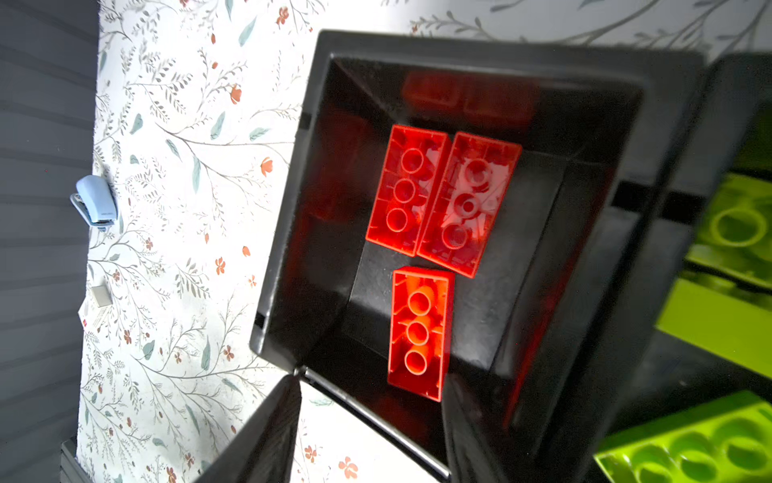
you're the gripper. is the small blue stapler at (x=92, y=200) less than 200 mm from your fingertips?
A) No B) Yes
A
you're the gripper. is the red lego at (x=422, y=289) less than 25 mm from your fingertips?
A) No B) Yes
A
